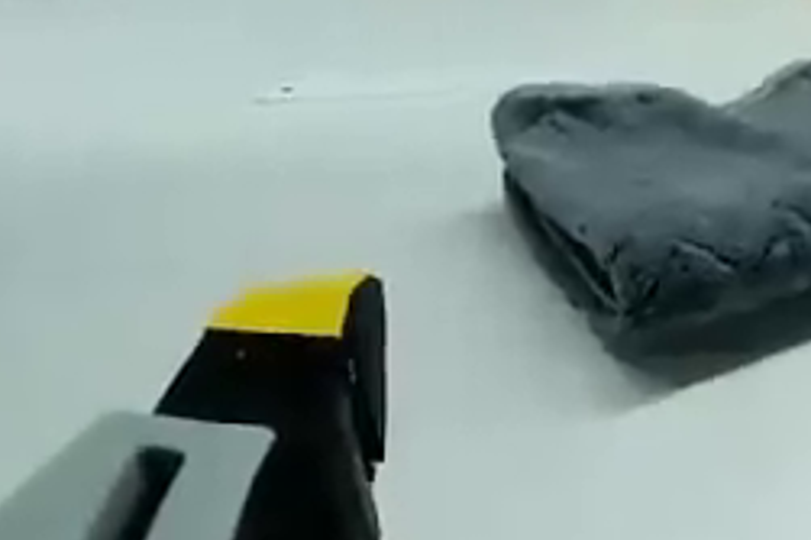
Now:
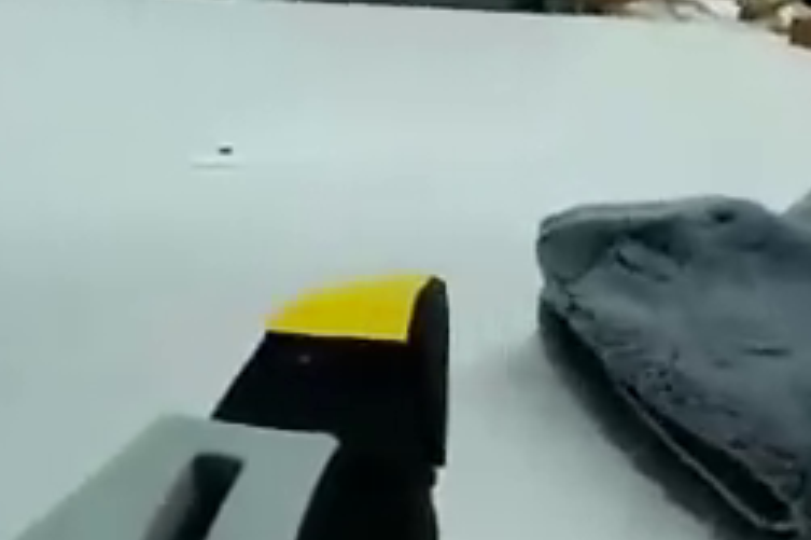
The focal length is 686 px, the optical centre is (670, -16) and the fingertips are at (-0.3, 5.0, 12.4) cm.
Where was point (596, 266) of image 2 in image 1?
[531, 128]
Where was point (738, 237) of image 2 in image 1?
[661, 115]
